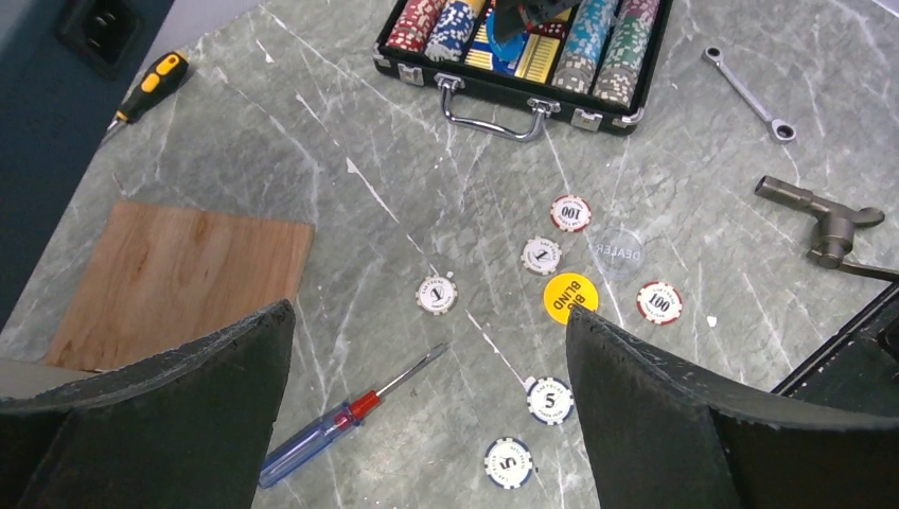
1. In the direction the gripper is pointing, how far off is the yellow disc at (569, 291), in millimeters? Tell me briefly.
Approximately 166 mm.
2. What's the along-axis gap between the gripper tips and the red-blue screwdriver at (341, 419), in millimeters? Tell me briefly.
Close to 58 mm.
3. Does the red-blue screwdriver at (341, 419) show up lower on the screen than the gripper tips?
Yes.
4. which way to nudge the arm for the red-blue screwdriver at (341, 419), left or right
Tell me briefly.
Hmm, left.
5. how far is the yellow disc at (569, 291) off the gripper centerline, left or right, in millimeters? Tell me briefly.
Close to 118 mm to the right.
